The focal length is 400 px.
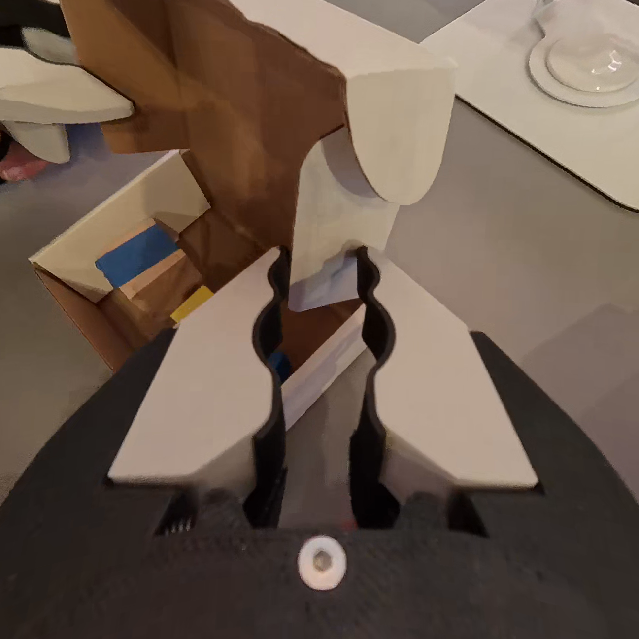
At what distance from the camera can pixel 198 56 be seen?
152 mm

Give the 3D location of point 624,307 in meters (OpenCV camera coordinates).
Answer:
(0.171, -0.008, 0.221)

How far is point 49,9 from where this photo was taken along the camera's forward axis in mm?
166

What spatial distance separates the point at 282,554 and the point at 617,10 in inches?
17.46

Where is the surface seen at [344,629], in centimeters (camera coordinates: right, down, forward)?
(0.3, 3.4, 4.7)

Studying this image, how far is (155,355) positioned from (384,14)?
0.390 meters

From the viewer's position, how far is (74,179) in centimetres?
30.5

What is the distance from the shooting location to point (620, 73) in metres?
0.266

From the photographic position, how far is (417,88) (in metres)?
0.085

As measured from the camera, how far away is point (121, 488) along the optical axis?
0.064m

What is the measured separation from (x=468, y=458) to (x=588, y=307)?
7.99 inches

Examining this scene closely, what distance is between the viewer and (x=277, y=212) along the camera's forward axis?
19.0 centimetres

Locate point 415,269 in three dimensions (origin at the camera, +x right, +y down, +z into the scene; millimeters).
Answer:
(60, -33, 245)

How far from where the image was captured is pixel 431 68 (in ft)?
0.274

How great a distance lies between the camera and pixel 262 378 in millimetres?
82
